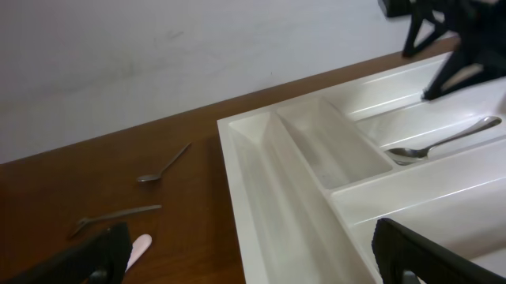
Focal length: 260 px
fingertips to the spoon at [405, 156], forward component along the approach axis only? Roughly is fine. The spoon at [405, 156] is 0.23 m ahead.
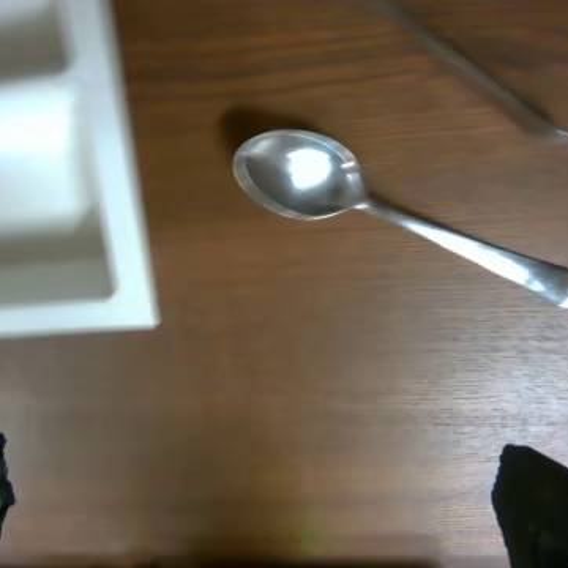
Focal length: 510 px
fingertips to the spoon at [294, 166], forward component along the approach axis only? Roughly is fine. The spoon at [294, 166] is 0.19 m ahead.
